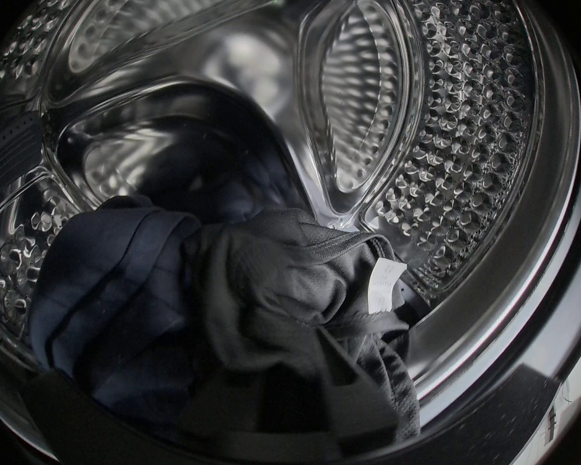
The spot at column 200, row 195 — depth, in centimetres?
22.8
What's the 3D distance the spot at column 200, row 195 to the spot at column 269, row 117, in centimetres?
15.4
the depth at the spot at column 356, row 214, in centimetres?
28.5
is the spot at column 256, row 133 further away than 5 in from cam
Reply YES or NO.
YES
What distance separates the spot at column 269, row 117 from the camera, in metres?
0.139
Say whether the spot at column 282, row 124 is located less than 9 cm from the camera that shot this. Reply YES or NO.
NO
